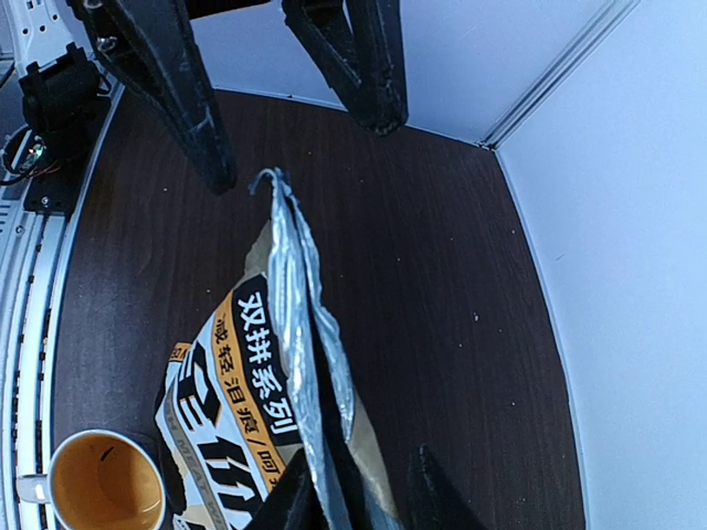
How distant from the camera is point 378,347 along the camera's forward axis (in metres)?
0.439

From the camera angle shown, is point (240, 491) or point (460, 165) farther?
point (460, 165)

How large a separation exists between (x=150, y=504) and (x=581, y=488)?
61.2 cm

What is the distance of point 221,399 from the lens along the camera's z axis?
137mm

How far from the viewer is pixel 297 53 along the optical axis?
52.2cm

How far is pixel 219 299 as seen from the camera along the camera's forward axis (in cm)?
38.9

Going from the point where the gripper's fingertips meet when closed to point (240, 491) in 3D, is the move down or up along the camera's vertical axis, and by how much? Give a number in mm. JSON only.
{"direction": "down", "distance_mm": 46}

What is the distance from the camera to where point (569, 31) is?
1.724 feet

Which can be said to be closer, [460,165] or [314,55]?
[314,55]

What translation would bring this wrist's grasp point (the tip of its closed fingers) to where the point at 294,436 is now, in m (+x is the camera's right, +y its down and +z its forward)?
(-0.023, 0.002, 0.019)

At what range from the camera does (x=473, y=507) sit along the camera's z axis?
0.389 metres

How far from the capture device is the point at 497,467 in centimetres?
42.7

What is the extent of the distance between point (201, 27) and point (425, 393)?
23.30 inches

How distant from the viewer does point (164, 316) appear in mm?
355

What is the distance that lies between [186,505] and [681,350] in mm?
600

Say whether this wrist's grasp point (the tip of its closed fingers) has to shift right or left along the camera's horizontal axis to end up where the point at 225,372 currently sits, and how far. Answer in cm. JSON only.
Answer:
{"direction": "left", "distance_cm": 5.2}

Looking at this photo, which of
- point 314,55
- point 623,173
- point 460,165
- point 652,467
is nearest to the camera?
point 314,55

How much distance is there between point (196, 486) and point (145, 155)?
414 millimetres

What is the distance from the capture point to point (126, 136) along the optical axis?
42.2 cm

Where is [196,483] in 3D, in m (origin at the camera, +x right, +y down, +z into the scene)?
(-0.087, 0.118, 0.164)

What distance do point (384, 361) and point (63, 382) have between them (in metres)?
0.360

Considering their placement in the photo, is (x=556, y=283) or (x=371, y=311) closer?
(x=371, y=311)

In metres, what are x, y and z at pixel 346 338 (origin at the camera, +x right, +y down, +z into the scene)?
(-0.015, 0.087, 0.428)

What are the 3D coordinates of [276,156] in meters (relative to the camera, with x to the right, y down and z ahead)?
(-0.115, -0.149, 0.505)

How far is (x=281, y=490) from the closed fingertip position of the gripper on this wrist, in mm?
30

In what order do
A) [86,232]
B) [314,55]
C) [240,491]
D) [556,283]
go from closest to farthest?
[314,55], [240,491], [86,232], [556,283]

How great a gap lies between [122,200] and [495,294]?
21.25 inches
